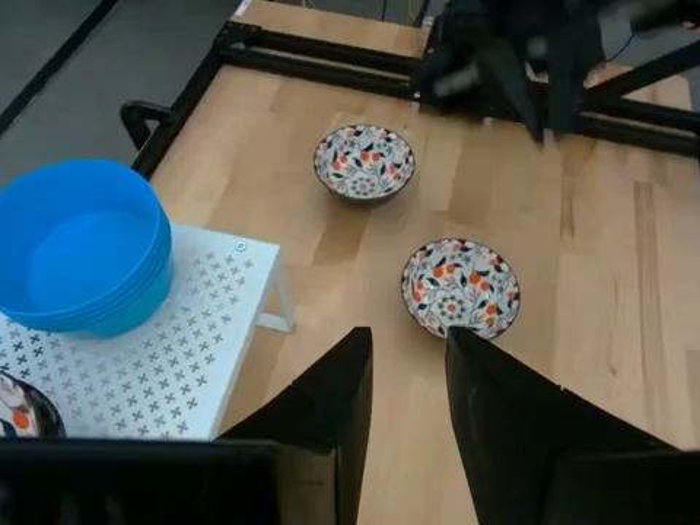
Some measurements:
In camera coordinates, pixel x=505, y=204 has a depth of 24.1 inches.
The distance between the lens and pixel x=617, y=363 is 19.7 inches.
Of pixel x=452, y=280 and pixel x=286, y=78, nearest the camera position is pixel x=452, y=280.
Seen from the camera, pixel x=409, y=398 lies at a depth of 18.8 inches.
